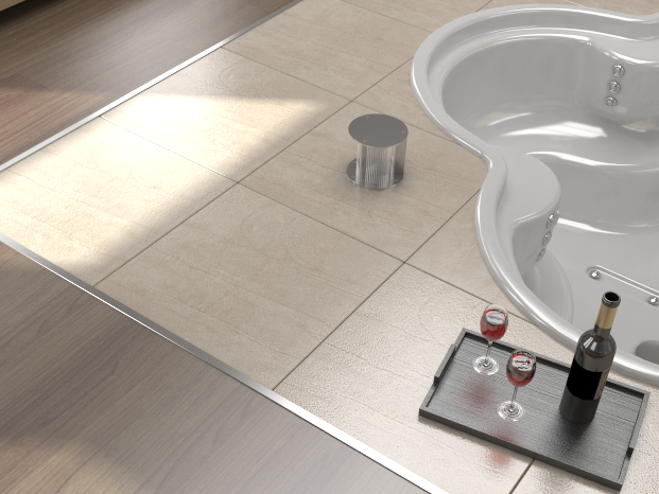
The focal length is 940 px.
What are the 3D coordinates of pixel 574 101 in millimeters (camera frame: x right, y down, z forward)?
(859, -511, 3285)

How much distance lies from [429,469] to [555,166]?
177cm

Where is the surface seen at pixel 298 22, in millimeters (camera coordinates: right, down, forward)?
(-98, -721, 3053)

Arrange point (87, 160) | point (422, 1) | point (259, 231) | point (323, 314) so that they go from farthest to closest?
point (422, 1)
point (87, 160)
point (259, 231)
point (323, 314)

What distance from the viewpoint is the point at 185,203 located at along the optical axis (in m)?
2.32

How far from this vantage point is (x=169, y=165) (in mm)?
2434

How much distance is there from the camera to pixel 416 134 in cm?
258

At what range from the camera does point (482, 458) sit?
5.73 ft

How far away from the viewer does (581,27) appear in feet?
10.4

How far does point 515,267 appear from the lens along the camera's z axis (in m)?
2.24

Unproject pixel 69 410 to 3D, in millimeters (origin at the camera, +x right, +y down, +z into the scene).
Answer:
(-498, 314, 1814)

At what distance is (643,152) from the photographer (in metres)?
3.24

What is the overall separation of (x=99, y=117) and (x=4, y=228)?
0.50 metres

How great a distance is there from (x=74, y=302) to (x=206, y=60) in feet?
3.51

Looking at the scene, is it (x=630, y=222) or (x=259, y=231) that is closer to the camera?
(x=259, y=231)

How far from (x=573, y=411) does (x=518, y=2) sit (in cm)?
184

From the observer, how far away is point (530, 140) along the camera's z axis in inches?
129

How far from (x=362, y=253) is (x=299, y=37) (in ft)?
3.45

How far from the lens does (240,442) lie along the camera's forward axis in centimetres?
176

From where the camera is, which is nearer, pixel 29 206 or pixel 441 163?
pixel 29 206

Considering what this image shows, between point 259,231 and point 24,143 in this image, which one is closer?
point 259,231

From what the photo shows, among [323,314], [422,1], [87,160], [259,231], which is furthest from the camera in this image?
[422,1]

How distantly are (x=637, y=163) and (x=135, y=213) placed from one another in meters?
1.78
